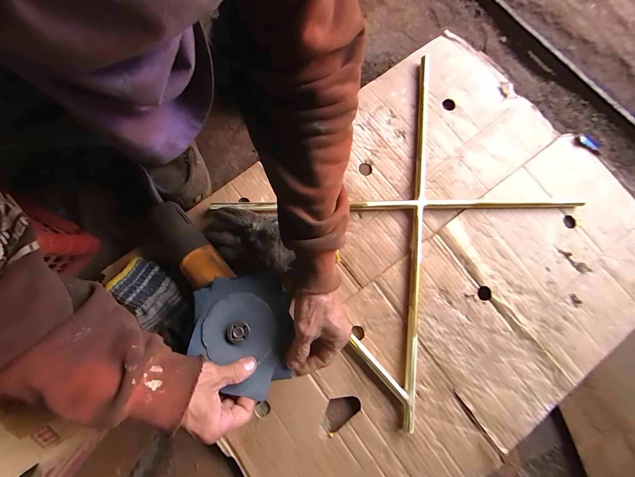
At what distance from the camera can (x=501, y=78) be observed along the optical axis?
0.55 meters

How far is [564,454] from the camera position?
0.44 meters

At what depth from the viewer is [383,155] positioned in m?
0.51

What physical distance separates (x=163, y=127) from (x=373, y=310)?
0.39 m

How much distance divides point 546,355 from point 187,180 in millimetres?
681

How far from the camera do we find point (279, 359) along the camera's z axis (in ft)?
1.19

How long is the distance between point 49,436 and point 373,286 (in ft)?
1.50

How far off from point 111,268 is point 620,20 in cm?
118.3

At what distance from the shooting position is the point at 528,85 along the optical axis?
592 mm

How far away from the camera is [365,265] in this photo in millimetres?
480

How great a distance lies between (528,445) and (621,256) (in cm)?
37.1

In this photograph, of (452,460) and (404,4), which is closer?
(452,460)

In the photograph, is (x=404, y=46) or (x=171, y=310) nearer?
(x=171, y=310)

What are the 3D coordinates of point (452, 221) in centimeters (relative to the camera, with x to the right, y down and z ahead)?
(24.7, -3.2, 49.6)

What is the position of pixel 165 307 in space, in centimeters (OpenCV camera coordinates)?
(-23.6, 10.6, 42.0)

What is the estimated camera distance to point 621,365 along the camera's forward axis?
1.482 feet

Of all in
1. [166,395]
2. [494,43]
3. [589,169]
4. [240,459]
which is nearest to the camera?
[166,395]

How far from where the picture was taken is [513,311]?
469 mm

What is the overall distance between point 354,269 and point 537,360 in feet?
1.11

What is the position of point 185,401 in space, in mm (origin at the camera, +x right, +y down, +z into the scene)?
(-133, 164, 273)

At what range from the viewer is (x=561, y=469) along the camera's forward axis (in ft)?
1.43

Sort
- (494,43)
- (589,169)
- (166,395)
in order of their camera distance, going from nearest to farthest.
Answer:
(166,395), (589,169), (494,43)

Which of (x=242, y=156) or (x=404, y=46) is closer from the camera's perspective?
(x=242, y=156)
